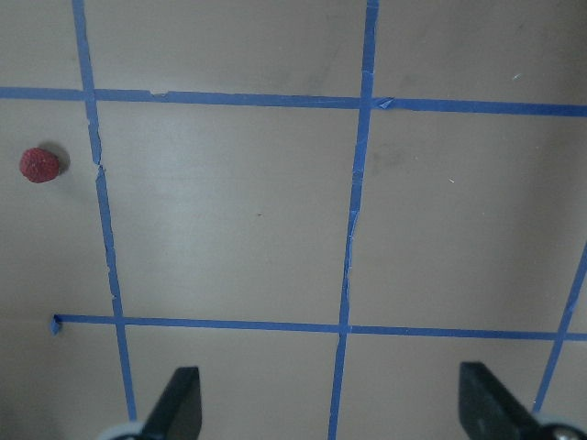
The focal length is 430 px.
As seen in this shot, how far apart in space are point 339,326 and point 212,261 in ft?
0.501

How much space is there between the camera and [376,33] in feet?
1.150

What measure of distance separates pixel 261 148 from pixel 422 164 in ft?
0.484

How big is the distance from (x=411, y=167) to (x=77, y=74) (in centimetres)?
30.6

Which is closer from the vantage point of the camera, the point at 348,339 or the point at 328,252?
the point at 328,252

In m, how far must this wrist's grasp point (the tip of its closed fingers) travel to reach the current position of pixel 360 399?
0.372

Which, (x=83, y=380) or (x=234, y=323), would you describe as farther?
(x=83, y=380)

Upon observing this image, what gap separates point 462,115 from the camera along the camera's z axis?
374mm

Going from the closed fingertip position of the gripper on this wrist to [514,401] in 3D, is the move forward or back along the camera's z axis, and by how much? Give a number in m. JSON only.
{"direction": "back", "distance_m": 0.042}

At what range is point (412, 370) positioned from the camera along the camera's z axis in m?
0.479

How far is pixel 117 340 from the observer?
47.1 centimetres

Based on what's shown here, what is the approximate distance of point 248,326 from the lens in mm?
461

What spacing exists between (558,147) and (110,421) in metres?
0.571

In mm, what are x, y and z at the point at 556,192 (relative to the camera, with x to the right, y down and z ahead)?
(245, -27, 398)

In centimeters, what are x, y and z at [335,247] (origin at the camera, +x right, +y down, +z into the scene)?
(4.0, 2.6, 42.4)

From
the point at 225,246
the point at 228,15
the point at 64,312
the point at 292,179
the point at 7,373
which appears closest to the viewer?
the point at 228,15

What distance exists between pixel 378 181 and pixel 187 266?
20.8 centimetres

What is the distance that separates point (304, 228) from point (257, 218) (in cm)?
4.7

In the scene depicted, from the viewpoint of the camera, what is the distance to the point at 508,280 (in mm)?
434

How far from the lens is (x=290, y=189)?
402 mm

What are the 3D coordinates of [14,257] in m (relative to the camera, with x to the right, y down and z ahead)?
(-0.287, 0.036, 0.434)

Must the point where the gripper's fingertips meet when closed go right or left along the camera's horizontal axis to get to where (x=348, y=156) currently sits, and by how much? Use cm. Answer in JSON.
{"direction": "right", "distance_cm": 3.7}

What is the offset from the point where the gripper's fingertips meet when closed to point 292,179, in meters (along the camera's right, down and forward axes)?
(-0.015, -0.097, 0.238)

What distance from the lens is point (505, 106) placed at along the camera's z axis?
0.370 meters

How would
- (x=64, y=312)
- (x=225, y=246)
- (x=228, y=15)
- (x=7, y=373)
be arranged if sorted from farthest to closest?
1. (x=7, y=373)
2. (x=64, y=312)
3. (x=225, y=246)
4. (x=228, y=15)

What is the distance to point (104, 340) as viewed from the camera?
47.1 centimetres

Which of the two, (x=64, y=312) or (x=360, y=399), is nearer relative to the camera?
(x=64, y=312)
